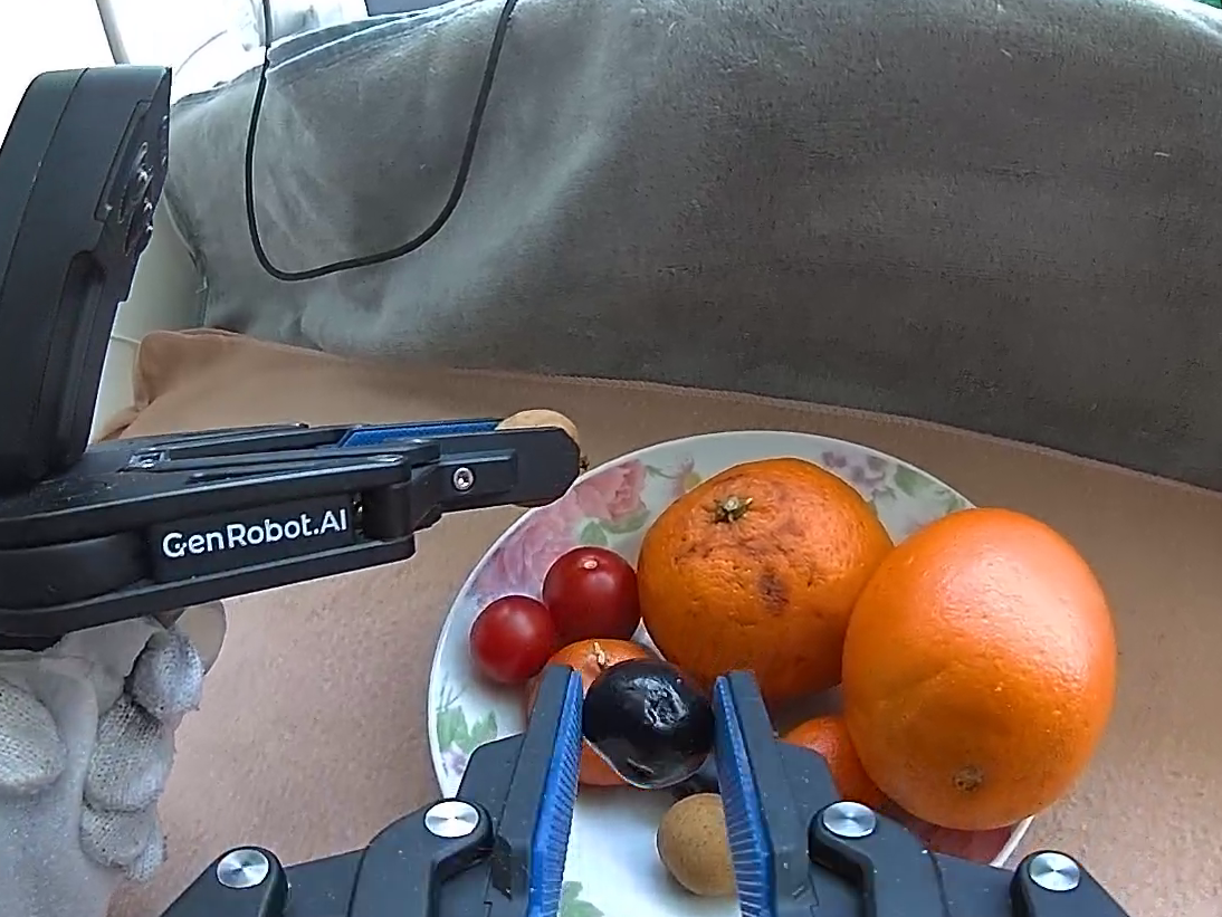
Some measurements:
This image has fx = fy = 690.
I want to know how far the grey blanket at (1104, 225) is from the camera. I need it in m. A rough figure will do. 0.16
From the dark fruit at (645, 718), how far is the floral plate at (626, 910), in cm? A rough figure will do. 7
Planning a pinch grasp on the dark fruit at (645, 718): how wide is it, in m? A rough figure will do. 0.02
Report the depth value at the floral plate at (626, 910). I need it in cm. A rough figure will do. 14
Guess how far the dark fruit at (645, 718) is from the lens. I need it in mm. 108
